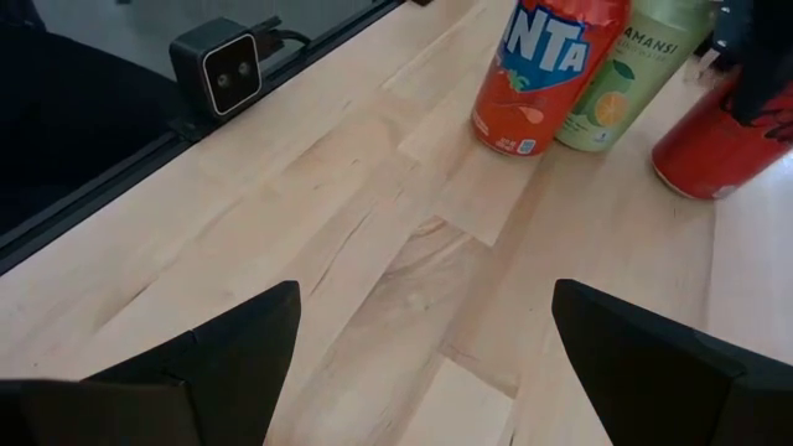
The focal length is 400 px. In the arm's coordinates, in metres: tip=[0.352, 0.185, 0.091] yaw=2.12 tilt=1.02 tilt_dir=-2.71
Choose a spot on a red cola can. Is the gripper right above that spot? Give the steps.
Red cola can: pixel (714, 153)
Where the gripper would land: (375, 394)
Gap right in the image ≈ 0.229 m
Gap up in the image ≈ 0.159 m
Image right, in the arm's axes = (cos(yaw), sin(yaw)) = (cos(2.12), sin(2.12)) = (-0.522, 0.853)
Image up, in the arm's axes = (-sin(yaw), cos(yaw)) = (-0.853, -0.522)
Move = gap right × image right + gap up × image up = 0.229 × (-0.522, 0.853) + 0.159 × (-0.853, -0.522) = (-0.255, 0.112) m
New position = tip + move = (0.352, 0.185) + (-0.255, 0.112) = (0.097, 0.297) m
Length of the move = √((-0.255)² + 0.112²) = 0.279 m
Lined up (within 0.02 m)? 0.279 ≥ 0.02, so no
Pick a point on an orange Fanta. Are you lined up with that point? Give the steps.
Orange Fanta: pixel (563, 32)
Where the gripper would land: (375, 394)
Gap right in the image ≈ 0.085 m
Gap up in the image ≈ 0.172 m
Image right, in the arm's axes = (cos(yaw), sin(yaw)) = (cos(2.12), sin(2.12)) = (-0.522, 0.853)
Image up, in the arm's axes = (-sin(yaw), cos(yaw)) = (-0.853, -0.522)
Move = gap right × image right + gap up × image up = 0.085 × (-0.522, 0.853) + 0.172 × (-0.853, -0.522) = (-0.191, -0.017) m
New position = tip + move = (0.352, 0.185) + (-0.191, -0.017) = (0.161, 0.168) m
Length of the move = √((-0.191)² + (-0.017)²) = 0.192 m
Lined up (within 0.02 m)? 0.192 ≥ 0.02, so no
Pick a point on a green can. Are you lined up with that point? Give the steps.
Green can: pixel (670, 25)
Where the gripper would land: (375, 394)
Gap right in the image ≈ 0.149 m
Gap up in the image ≈ 0.181 m
Image right, in the arm's axes = (cos(yaw), sin(yaw)) = (cos(2.12), sin(2.12)) = (-0.522, 0.853)
Image up, in the arm's axes = (-sin(yaw), cos(yaw)) = (-0.853, -0.522)
Move = gap right × image right + gap up × image up = 0.149 × (-0.522, 0.853) + 0.181 × (-0.853, -0.522) = (-0.232, 0.033) m
New position = tip + move = (0.352, 0.185) + (-0.232, 0.033) = (0.120, 0.218) m
Length of the move = √((-0.232)² + 0.033²) = 0.234 m
Lined up (within 0.02 m)? 0.234 ≥ 0.02, so no
